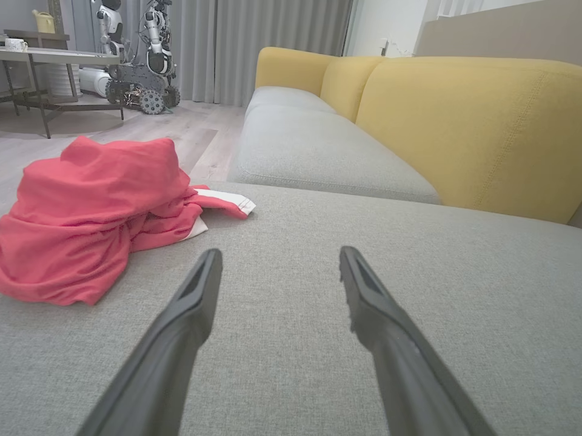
Q: How far does the surface at 464,374 sit from the surface at 310,69? (Unit: centimeters) No need to be exact. Say it as you would aloud.
A: two hundred eighty-three centimetres
Q: Is the surface at 79,318 further back in the scene than the surface at 310,69?
A: nope
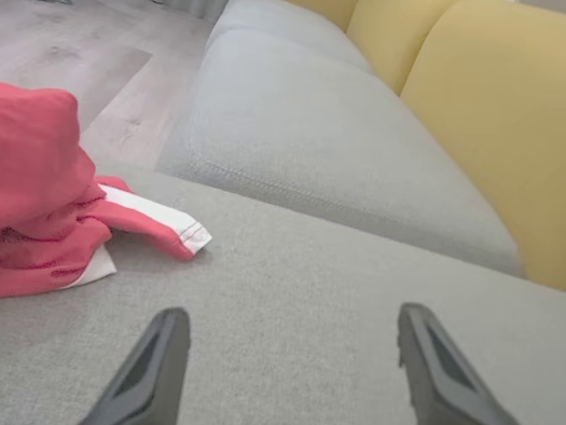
Q: How far does the surface at 243,187 sit from the surface at 188,166? (Unit: centimeters) No need to be exact. Say it as you would aloud.
A: eight centimetres
Q: Is the surface at 551,15 further back in the scene than the surface at 446,32?
A: nope
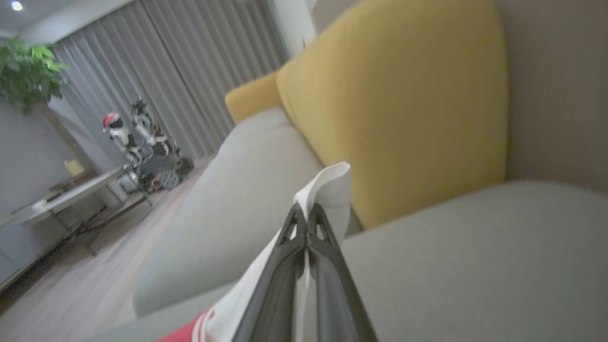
Q: How far does the surface at 470,305 sit from the surface at 236,147? (Unit: centimeters) No need to be exact. Say it as you would aloud.
A: one hundred twenty-nine centimetres
Q: Is the surface at 470,305 further back in the scene than the surface at 236,147?
A: nope
